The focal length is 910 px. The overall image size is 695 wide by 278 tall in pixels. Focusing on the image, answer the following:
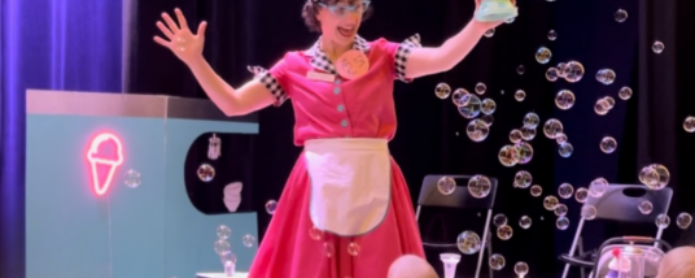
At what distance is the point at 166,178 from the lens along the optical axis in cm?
390

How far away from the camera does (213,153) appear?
4241mm

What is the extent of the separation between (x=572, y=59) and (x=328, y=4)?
2928 millimetres

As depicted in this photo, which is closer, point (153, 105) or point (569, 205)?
point (153, 105)

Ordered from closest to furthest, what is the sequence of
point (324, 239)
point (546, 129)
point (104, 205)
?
1. point (324, 239)
2. point (546, 129)
3. point (104, 205)

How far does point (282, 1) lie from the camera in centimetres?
476

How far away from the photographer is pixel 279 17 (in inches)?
188

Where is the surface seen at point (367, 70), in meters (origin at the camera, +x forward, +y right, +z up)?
(2.18, 0.05, 0.16)

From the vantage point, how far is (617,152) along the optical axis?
15.3ft

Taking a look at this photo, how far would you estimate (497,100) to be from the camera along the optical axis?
16.5 ft

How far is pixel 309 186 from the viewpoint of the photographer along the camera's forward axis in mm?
2170

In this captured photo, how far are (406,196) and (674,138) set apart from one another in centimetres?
249

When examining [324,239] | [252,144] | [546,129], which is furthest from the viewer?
[252,144]

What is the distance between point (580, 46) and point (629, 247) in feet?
7.29

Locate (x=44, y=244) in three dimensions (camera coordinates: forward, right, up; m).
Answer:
(3.54, -1.19, -0.41)

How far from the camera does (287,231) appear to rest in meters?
2.19

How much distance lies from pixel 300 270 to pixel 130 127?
6.16 ft

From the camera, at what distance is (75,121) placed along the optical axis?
11.9ft

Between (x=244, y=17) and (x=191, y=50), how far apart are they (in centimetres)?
248

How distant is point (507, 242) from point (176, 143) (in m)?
2.05

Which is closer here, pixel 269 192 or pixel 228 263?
pixel 228 263

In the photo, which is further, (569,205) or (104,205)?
(569,205)

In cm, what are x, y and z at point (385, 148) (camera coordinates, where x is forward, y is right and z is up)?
(218, 9, -2)
